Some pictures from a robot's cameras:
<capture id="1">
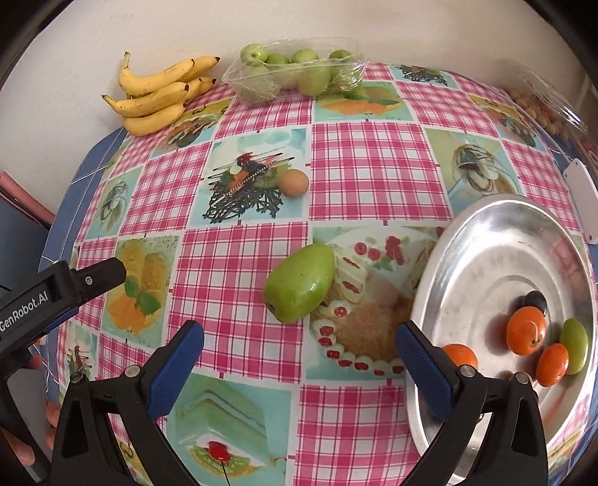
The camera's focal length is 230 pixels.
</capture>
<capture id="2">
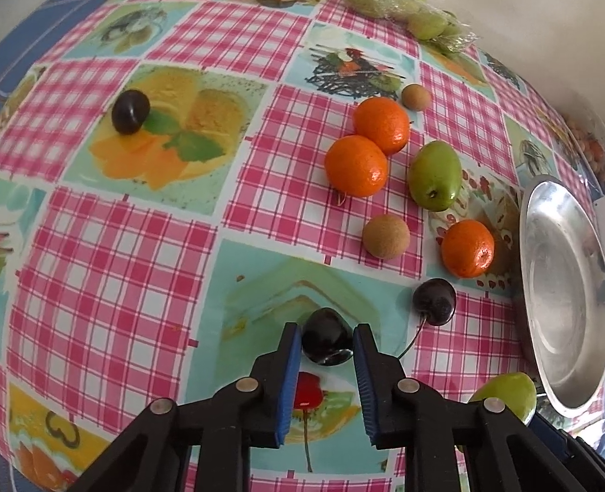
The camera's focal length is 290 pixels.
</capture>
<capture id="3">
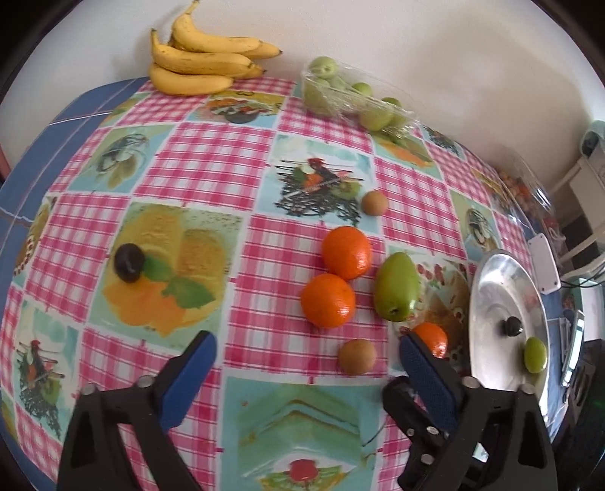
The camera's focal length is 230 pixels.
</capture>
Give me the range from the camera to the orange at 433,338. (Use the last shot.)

0.149 m

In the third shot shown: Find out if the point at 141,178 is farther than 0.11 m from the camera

yes

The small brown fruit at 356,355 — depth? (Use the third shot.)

0.142 m

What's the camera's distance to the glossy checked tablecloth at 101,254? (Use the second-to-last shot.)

0.129 m

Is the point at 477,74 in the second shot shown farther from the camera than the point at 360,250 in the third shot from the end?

yes

